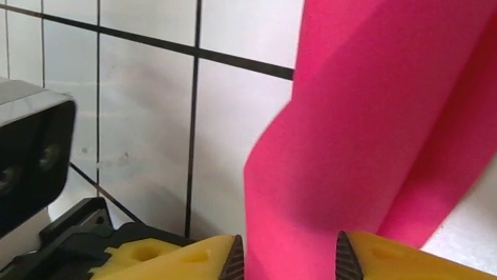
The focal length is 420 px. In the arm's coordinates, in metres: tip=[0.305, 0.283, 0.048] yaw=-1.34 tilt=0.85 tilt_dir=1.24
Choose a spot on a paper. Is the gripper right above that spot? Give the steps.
Paper: at (418, 78)
Going straight down, the gripper lands at: (359, 223)
Offset right in the image ≈ 0.016 m
Offset up in the image ≈ 0.038 m
Image right, in the arm's axes = (cos(yaw), sin(yaw)) = (cos(-1.34), sin(-1.34)) = (0.229, -0.973)
Image up, in the arm's axes = (-sin(yaw), cos(yaw)) = (0.973, 0.229)
Move = offset right × image right + offset up × image up = 0.016 × (0.229, -0.973) + 0.038 × (0.973, 0.229) = (0.041, -0.007) m
New position = tip + move = (0.305, 0.283) + (0.041, -0.007) = (0.346, 0.276) m
Distance to move = √(0.041² + (-0.007)²) = 0.042 m
Lined up (within 0.02 m)? 0.042 ≥ 0.02, so no
